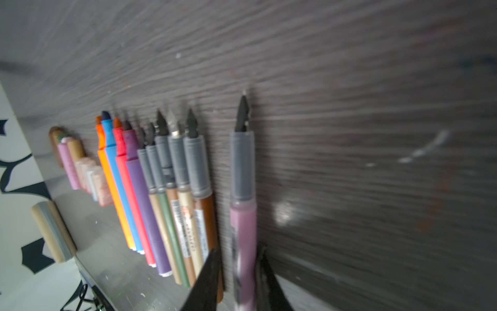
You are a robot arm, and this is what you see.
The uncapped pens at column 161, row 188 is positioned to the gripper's left.
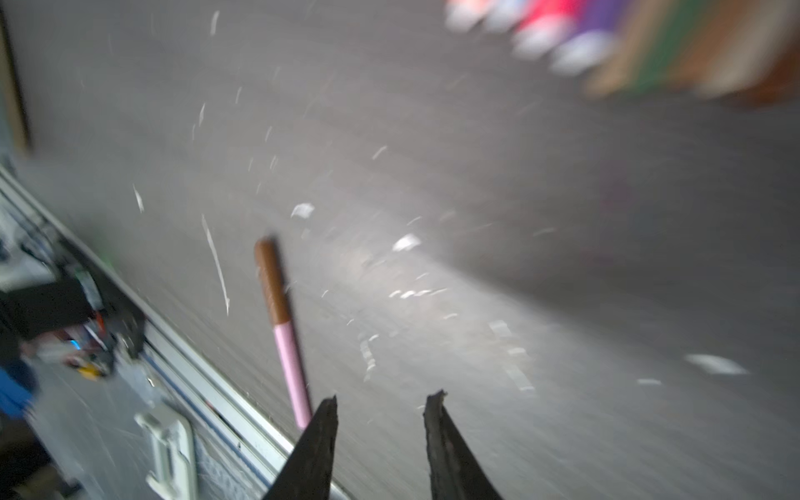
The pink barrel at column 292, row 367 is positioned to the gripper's left.
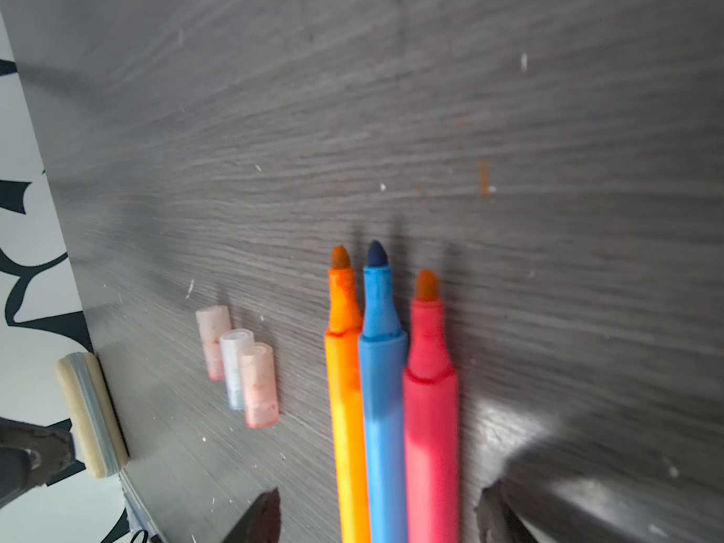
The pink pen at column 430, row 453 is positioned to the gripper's right.
